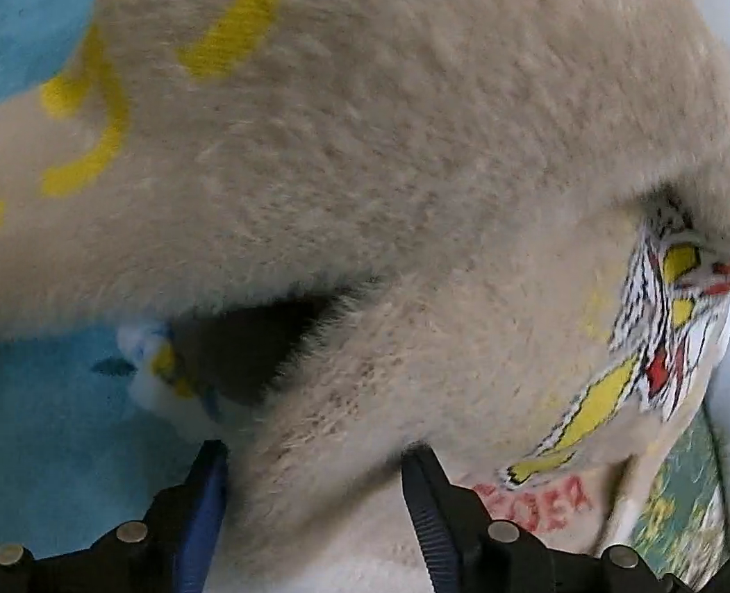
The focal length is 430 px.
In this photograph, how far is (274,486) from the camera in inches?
3.40

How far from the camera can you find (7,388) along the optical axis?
0.11 m

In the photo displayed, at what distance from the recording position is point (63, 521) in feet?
0.37

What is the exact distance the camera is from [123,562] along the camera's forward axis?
0.05 meters

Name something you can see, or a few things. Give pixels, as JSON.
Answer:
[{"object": "fuzzy beige sweater", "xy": [420, 157]}]

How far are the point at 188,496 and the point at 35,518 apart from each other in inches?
3.87

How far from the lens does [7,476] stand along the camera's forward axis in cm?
10.4

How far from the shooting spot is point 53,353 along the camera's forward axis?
0.397 ft

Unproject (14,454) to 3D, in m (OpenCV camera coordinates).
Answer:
(-0.127, 0.056, 0.108)

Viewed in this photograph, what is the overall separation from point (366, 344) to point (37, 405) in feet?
0.41

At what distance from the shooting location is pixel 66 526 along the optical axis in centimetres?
11.1

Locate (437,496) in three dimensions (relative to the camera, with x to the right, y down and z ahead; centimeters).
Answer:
(1.7, 4.3, 8.6)

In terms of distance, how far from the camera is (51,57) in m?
0.12
